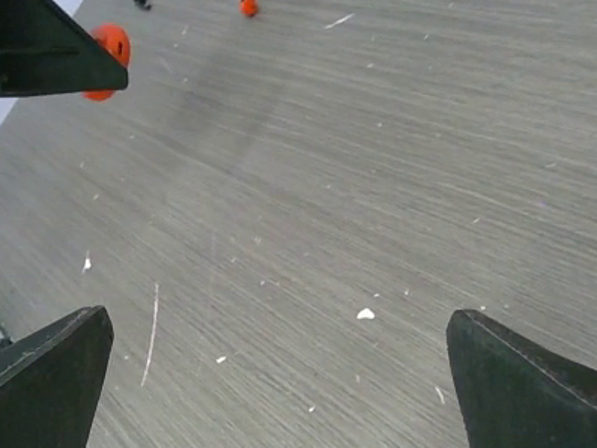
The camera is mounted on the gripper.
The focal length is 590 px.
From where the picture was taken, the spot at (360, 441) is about 0.313 metres away.
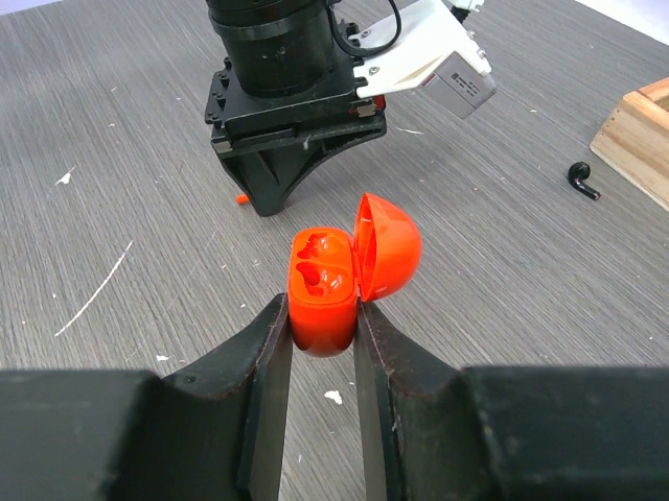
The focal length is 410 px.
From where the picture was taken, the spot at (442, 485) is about 0.046 metres away.
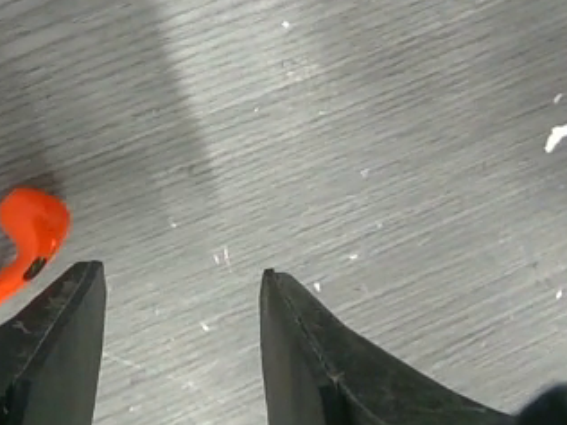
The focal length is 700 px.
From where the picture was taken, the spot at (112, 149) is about 0.160 metres away.
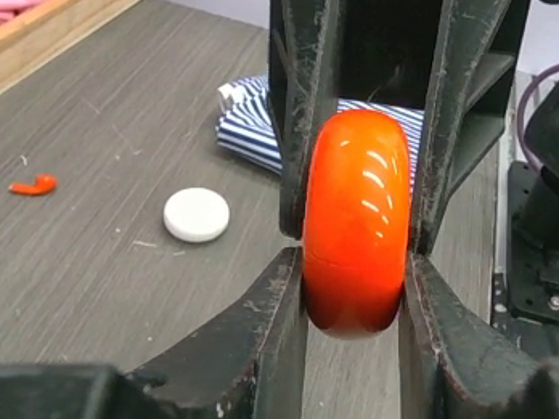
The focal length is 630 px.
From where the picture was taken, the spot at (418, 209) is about 0.141 metres away.
